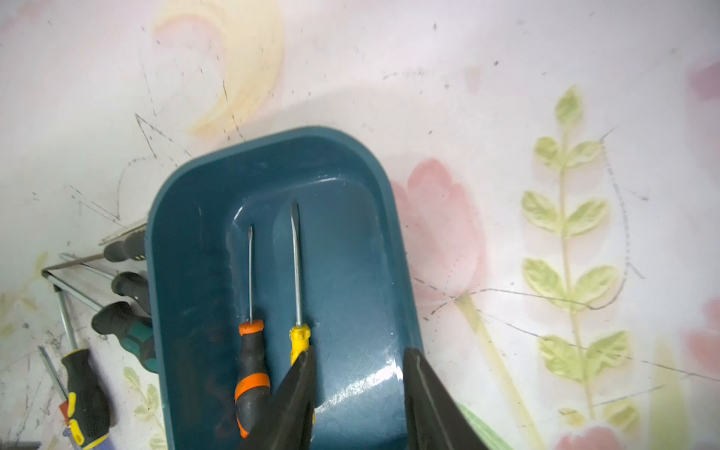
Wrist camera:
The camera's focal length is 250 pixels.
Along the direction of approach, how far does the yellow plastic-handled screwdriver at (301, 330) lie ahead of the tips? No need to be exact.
~8 centimetres.
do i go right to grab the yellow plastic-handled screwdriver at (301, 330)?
No.
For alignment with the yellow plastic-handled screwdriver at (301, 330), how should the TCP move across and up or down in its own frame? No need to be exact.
Left by 5 centimetres, down by 7 centimetres.
